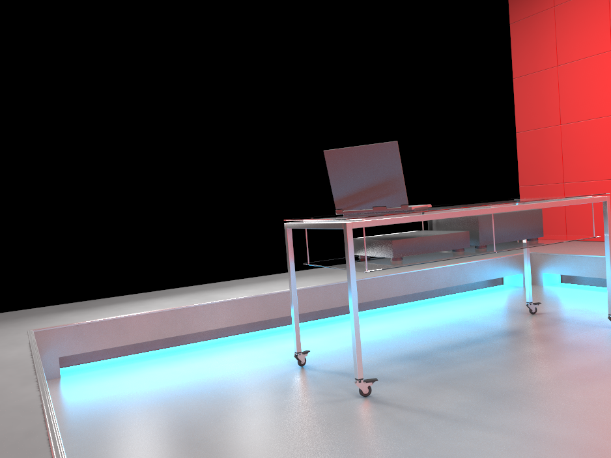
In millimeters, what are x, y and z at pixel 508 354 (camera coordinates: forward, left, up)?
(2617, -927, -571)

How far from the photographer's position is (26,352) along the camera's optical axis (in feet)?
7.68

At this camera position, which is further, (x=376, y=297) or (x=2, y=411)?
(x=376, y=297)

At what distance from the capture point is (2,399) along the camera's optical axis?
173 centimetres

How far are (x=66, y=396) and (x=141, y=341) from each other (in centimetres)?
54

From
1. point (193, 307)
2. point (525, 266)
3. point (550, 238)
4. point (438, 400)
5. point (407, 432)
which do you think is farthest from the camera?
point (525, 266)

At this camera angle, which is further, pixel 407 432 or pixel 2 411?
pixel 407 432

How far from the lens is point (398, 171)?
7.58 ft

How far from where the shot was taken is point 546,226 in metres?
5.15

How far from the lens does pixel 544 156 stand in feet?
16.8

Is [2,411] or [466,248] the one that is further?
[466,248]

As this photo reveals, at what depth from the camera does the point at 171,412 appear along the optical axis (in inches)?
87.3

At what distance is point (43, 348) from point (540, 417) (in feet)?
7.36

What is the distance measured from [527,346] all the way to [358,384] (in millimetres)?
990

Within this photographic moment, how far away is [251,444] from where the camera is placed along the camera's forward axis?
6.09ft

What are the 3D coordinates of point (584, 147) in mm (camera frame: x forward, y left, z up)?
(4744, -2311, 674)

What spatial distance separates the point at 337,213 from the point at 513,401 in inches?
40.4

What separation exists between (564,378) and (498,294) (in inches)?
74.3

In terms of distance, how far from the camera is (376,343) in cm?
301

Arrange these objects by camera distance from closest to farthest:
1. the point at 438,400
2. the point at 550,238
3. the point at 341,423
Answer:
the point at 341,423, the point at 438,400, the point at 550,238

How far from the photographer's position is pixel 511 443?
5.60 feet

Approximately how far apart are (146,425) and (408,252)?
4.10 ft

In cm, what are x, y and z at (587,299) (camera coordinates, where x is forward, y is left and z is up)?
(367, -181, -45)
